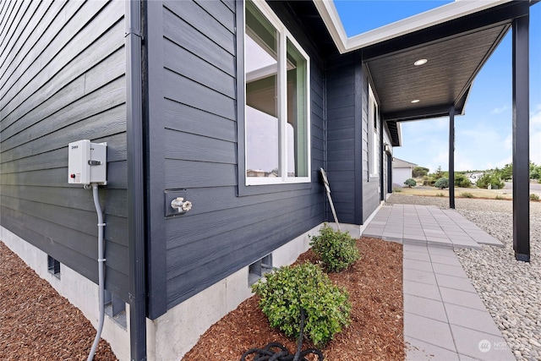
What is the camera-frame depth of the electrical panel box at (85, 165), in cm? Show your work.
Opposite edges: (87, 139), (87, 185)
Real size across the line of sight ≈ 28.1 cm
Apparent size = 185 − 139 = 46 px
Focal length ≈ 220 px
Depth = focal length × real size ÷ apparent size = 220 × 28.1 ÷ 46 = 134.4 cm
